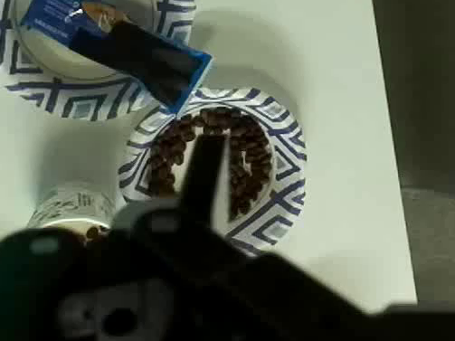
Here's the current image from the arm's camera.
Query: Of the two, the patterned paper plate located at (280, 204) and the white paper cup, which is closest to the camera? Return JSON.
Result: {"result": "white paper cup"}
